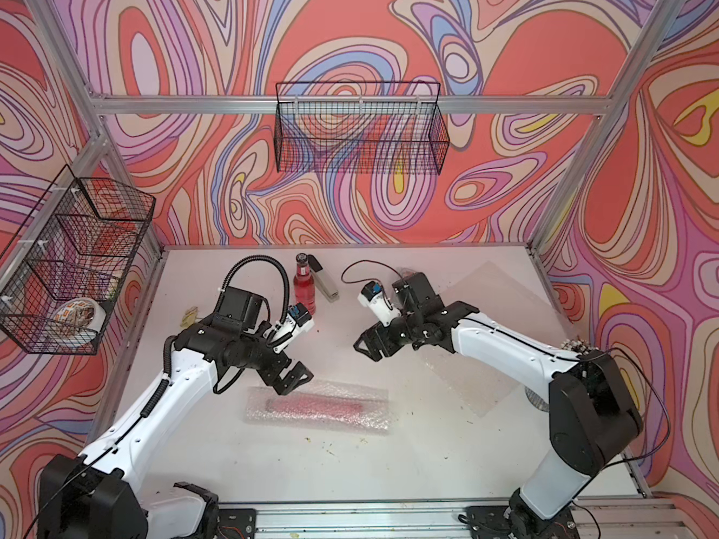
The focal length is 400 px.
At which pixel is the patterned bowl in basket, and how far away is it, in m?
(79, 320), 0.732 m
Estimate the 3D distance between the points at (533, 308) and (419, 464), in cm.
55.0
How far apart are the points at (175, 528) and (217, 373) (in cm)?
24.2
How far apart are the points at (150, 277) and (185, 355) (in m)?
0.764
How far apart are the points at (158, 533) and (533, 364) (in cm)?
54.5
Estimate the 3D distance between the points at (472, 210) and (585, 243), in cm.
30.4
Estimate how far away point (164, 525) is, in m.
0.543
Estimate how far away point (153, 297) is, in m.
1.124
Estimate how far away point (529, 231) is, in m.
1.233
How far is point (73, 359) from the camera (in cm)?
87.3
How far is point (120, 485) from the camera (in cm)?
39.7
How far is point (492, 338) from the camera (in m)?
0.580
